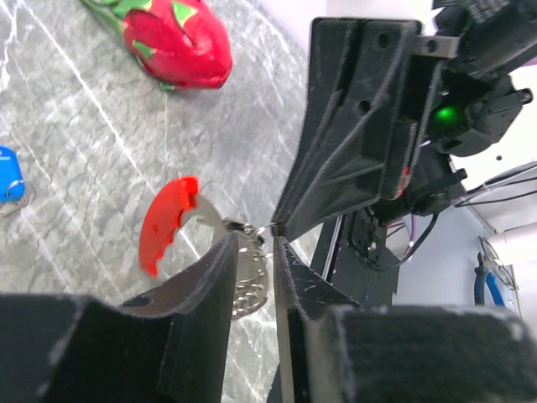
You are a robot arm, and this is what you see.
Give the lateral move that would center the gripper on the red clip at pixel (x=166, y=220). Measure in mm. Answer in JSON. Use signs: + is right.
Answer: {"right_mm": -63}
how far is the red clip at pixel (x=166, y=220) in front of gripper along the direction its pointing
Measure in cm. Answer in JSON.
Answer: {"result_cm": 5.0}
